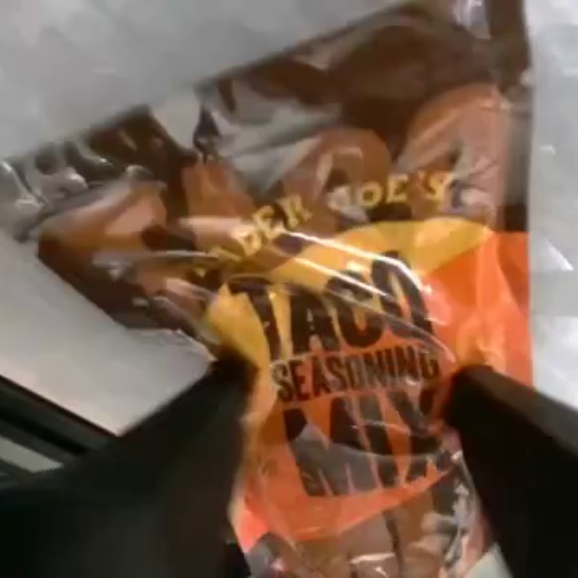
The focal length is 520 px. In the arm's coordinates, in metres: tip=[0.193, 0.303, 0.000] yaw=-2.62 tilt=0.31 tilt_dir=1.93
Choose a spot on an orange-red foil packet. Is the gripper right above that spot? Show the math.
Orange-red foil packet: at (344, 337)
Spot straight below the gripper: (350, 380)
Error right in the image ≈ -0.002 m
Error up in the image ≈ 0.016 m
Image right, in the arm's axes = (cos(yaw), sin(yaw)) = (cos(-2.62), sin(-2.62)) = (-0.867, -0.498)
Image up, in the arm's axes = (-sin(yaw), cos(yaw)) = (0.498, -0.867)
Move = error right · image right + error up · image up = -0.002 · (-0.867, -0.498) + 0.016 · (0.498, -0.867) = (0.010, -0.013) m
New position = tip + move = (0.193, 0.303) + (0.010, -0.013) = (0.203, 0.290) m
Distance to move = √(0.010² + (-0.013)²) = 0.016 m
Lined up (within 0.02 m)? 0.016 < 0.02, so yes
